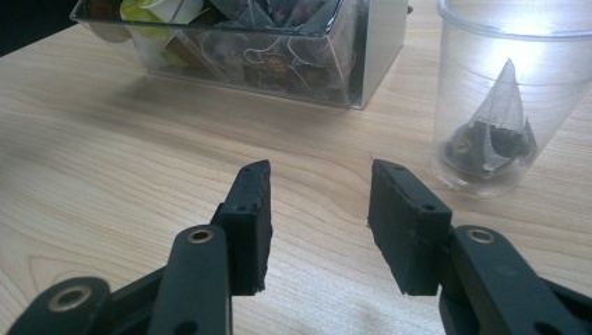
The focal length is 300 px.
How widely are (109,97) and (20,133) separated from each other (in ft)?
0.283

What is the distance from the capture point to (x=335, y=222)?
0.561 feet

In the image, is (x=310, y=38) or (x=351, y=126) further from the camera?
(x=351, y=126)

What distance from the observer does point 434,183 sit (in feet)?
0.593

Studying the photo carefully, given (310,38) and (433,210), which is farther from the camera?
(310,38)

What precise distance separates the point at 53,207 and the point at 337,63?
220 mm

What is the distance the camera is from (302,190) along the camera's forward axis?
19.1cm

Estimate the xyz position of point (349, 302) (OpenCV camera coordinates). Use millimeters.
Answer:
(25, 62, 139)

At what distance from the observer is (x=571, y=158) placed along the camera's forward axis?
180 mm

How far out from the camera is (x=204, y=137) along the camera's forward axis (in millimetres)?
245

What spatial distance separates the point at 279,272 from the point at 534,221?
13.3cm

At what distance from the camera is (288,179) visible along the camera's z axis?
20.0 centimetres

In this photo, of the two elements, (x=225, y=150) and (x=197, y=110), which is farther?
(x=197, y=110)

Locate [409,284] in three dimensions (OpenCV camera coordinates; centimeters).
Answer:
(2.9, 2.9, 7.6)

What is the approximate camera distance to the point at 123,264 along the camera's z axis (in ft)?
0.560

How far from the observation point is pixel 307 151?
0.709 feet

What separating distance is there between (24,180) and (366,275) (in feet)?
0.882

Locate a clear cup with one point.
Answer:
(503, 84)
